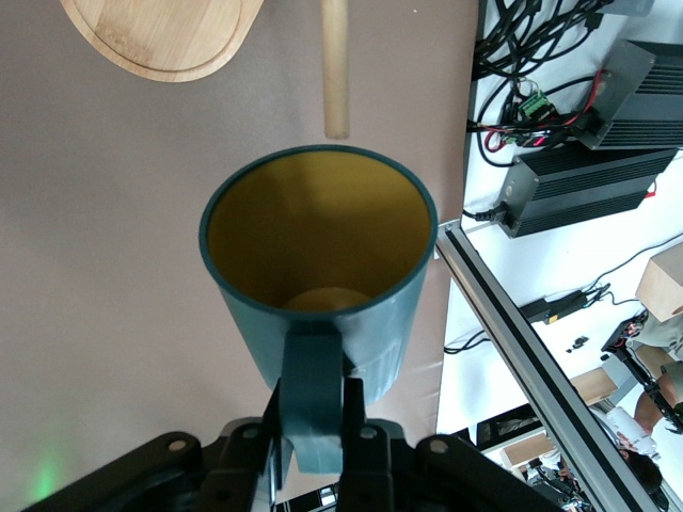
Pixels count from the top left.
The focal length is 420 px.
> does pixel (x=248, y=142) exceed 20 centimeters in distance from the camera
Yes
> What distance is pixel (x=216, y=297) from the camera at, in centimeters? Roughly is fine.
59 centimeters
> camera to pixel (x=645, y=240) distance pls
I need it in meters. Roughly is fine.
0.91 meters
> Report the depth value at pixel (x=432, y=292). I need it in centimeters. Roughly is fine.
77 centimeters
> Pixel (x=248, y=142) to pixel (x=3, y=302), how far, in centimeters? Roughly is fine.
35 centimeters
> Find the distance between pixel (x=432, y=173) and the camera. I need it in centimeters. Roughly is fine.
55 centimeters
